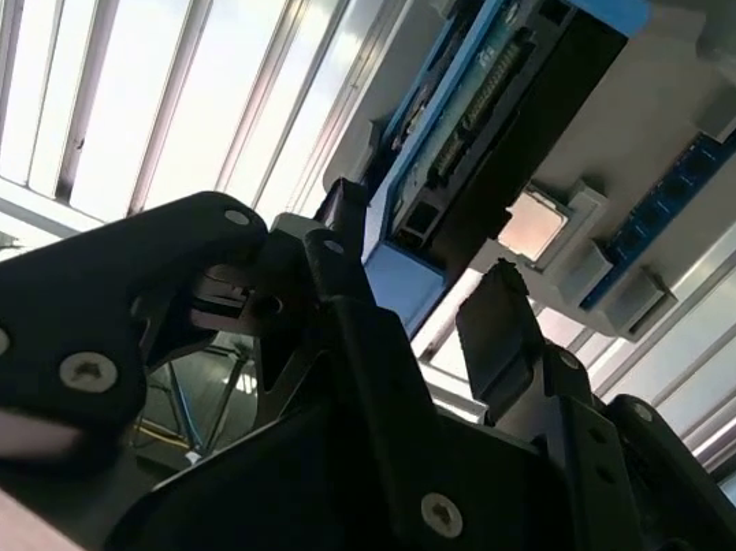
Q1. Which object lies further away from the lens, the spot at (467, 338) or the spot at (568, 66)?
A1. spot at (467, 338)

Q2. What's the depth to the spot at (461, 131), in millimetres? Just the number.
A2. 129

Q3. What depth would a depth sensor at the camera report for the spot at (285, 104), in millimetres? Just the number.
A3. 281

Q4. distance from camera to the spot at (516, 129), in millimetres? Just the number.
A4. 126

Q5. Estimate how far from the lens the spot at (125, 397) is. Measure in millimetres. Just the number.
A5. 64

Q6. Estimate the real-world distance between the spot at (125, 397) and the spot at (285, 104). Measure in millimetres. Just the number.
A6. 240

